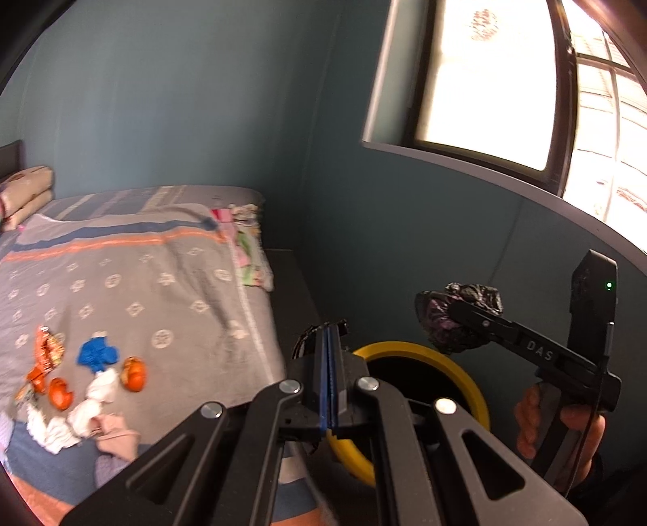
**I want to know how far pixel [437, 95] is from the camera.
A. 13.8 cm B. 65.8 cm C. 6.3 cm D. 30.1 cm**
B. 65.8 cm

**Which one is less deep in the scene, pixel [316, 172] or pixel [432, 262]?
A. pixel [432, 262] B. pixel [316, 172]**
A. pixel [432, 262]

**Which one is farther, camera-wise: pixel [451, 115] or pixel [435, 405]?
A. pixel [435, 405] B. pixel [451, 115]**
B. pixel [451, 115]

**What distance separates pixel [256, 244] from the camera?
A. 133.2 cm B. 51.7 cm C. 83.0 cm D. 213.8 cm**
C. 83.0 cm

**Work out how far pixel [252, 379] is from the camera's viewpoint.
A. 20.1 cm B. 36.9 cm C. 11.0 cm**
B. 36.9 cm

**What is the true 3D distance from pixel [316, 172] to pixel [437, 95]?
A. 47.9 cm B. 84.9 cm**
B. 84.9 cm

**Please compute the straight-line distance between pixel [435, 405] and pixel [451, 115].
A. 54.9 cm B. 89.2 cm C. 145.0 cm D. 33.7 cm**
B. 89.2 cm

